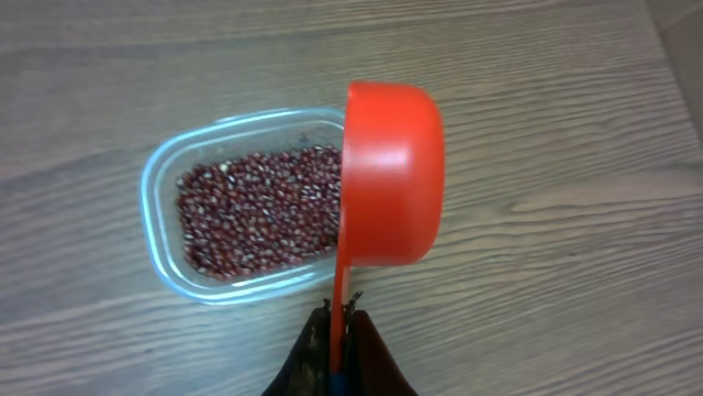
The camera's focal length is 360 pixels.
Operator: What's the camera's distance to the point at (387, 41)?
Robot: From the viewpoint of this photo, the point at (387, 41) is 35.3 cm away.
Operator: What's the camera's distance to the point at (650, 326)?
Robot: From the viewpoint of this photo, the point at (650, 326) is 34.5 cm away.
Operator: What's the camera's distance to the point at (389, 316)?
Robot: From the viewpoint of this photo, the point at (389, 316) is 30.7 cm away.
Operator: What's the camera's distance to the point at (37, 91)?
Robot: From the viewpoint of this photo, the point at (37, 91) is 29.3 cm away.
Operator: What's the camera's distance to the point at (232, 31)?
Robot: From the viewpoint of this photo, the point at (232, 31) is 32.9 cm away.
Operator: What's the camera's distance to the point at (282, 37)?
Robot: From the viewpoint of this photo, the point at (282, 37) is 33.6 cm away.
